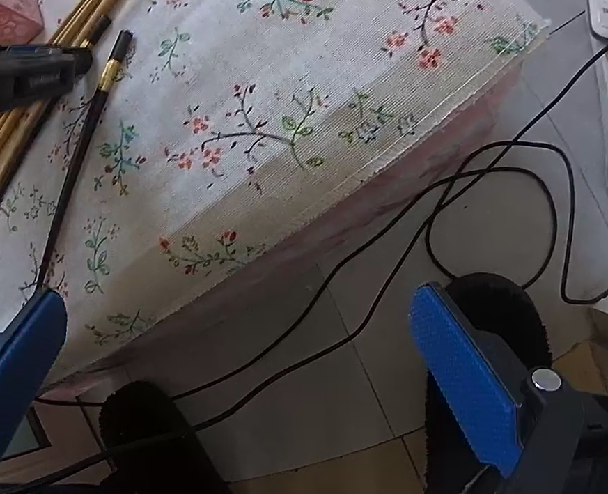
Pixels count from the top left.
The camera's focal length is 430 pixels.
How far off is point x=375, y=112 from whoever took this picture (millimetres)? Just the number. 182
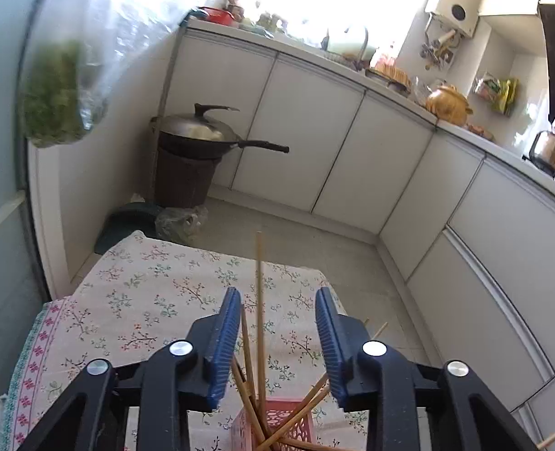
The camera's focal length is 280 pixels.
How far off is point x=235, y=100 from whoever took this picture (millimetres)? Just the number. 1084
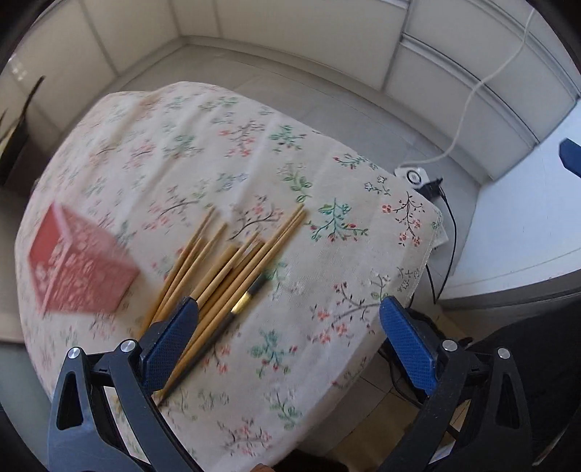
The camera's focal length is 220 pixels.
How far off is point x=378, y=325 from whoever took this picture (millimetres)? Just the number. 180
